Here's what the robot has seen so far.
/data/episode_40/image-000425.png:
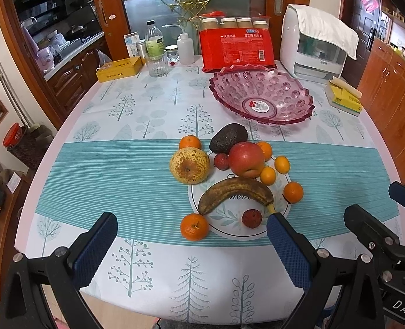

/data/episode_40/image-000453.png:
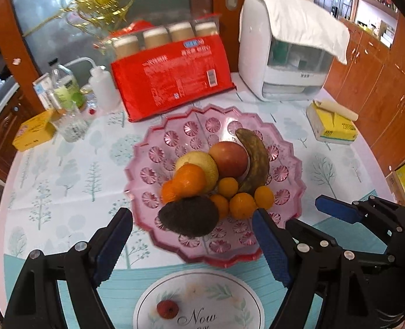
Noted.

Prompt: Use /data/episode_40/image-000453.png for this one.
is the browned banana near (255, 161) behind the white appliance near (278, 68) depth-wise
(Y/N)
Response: N

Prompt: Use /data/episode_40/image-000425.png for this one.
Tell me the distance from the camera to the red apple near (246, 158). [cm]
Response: Approx. 29.9 centimetres

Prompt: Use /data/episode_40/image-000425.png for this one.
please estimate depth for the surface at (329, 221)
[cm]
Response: Approx. 27.5 centimetres

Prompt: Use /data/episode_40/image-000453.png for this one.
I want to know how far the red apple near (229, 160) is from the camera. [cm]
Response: Approx. 27.7 centimetres

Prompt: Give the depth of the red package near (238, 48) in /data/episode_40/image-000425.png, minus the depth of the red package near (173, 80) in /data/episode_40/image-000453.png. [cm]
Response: 15.1 centimetres

